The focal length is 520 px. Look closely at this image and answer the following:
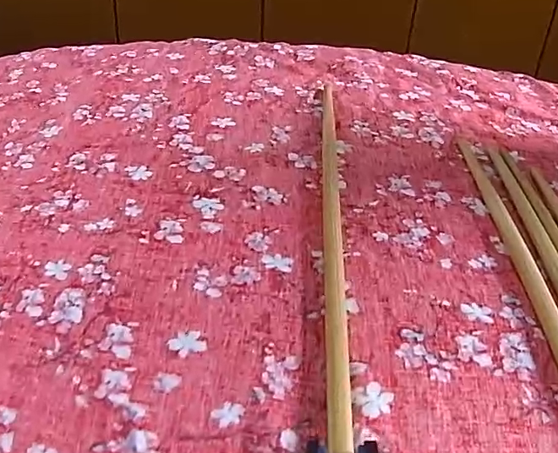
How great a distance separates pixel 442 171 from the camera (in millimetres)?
223

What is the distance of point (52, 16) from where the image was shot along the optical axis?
3.964ft

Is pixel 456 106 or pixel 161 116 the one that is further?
pixel 456 106

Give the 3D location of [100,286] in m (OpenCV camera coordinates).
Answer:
(-0.059, 0.018, 0.165)

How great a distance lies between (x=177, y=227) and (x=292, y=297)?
53mm

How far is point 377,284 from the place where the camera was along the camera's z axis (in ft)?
0.551

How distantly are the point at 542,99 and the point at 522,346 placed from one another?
21.4cm

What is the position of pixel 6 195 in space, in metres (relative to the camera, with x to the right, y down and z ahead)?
(-0.119, -0.018, 0.205)

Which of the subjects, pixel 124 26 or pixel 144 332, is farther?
pixel 124 26

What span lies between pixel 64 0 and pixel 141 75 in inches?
44.60

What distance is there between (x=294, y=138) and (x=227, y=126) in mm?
33

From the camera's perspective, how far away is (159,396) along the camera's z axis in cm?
13.3

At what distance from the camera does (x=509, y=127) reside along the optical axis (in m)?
0.263

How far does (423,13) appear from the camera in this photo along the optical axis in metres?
1.207

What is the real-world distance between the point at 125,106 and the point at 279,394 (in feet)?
0.607

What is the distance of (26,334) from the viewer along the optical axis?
0.149 metres

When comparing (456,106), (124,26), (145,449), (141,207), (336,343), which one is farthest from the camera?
(124,26)

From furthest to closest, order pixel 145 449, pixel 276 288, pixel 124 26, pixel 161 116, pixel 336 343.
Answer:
1. pixel 124 26
2. pixel 161 116
3. pixel 276 288
4. pixel 336 343
5. pixel 145 449

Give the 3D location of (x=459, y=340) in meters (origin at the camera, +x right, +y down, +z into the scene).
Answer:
(0.055, 0.034, 0.150)

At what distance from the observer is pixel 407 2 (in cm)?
119.2

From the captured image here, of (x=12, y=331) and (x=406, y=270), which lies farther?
(x=406, y=270)

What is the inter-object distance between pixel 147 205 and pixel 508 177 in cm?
15.4

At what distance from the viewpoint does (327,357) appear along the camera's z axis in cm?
14.2
